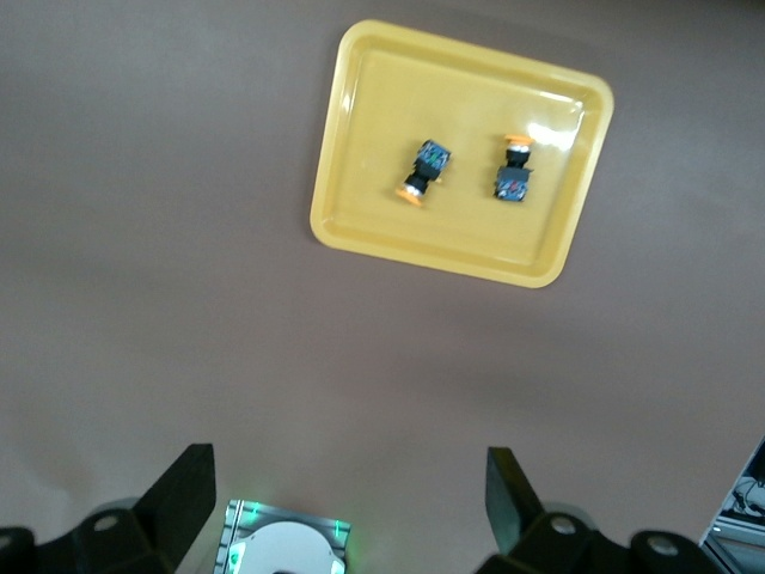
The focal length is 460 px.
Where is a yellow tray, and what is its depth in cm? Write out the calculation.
Position in the image: (408, 86)
Endpoints: (325, 127), (587, 189)
Apparent size = √((587 − 325)² + (189 − 127)²) = 269 px
True size ≈ 33.5 cm
Distance from the camera = focal length × true size / apparent size = 460 × 33.5 / 269 = 57.3 cm
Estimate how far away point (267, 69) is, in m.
0.55
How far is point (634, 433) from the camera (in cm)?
71.1
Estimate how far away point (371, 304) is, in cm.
64.0
